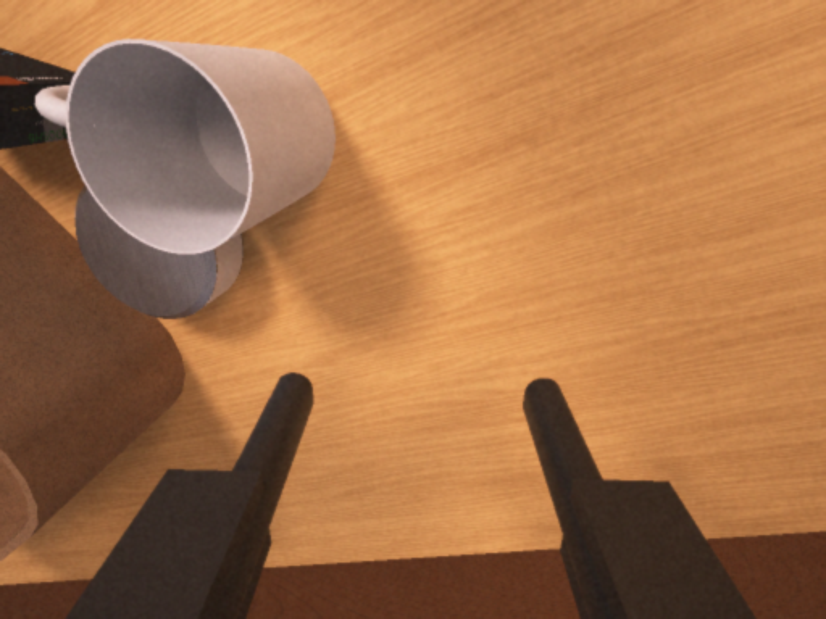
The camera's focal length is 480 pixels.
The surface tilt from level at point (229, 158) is 0 deg.
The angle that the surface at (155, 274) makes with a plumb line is 90 deg.
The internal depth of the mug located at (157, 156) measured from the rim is 0.076 m.
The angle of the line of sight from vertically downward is 30 deg.
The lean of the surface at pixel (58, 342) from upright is 0 deg.
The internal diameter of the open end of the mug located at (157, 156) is 0.073 m.
